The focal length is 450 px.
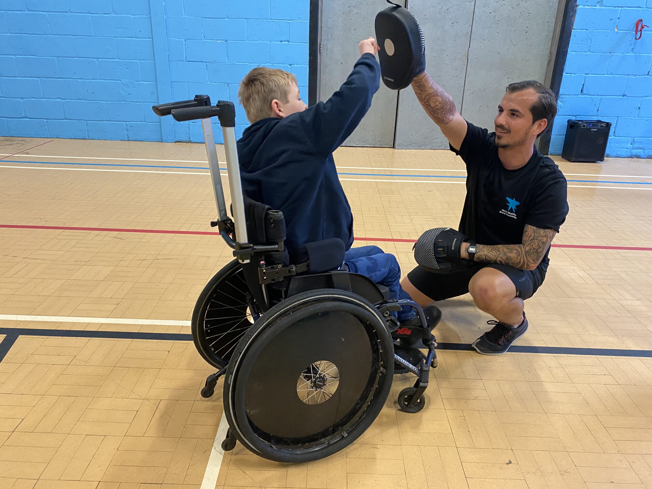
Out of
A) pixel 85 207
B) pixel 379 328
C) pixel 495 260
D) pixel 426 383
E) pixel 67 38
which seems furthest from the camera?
pixel 67 38

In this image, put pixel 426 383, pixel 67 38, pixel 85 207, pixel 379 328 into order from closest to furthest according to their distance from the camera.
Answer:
1. pixel 379 328
2. pixel 426 383
3. pixel 85 207
4. pixel 67 38

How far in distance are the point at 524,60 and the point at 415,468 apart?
5.53m

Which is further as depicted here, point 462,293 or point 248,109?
point 462,293

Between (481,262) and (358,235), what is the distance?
1.28m

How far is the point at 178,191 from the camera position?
3922 mm

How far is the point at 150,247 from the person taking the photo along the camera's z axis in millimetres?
2838

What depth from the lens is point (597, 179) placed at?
4.75m

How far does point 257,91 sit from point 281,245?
484 mm

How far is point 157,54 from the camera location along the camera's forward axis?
522 cm

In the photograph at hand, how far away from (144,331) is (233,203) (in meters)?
1.16

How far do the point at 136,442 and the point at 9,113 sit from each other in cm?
554

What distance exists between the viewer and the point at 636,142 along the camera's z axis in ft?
18.7

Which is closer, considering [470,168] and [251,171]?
[251,171]

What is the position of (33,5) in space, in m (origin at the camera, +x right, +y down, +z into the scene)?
(-3.26, -2.67, 5.04)

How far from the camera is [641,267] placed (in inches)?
110

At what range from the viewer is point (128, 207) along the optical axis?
349cm

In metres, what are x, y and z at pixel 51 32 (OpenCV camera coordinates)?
(-3.13, -2.42, 5.14)

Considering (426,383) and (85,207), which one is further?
(85,207)

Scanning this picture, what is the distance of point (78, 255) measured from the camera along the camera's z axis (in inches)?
106

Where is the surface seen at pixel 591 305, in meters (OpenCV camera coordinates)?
(1.38, 0.32, 2.35)

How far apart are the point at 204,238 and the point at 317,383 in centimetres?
189

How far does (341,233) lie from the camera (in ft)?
4.75
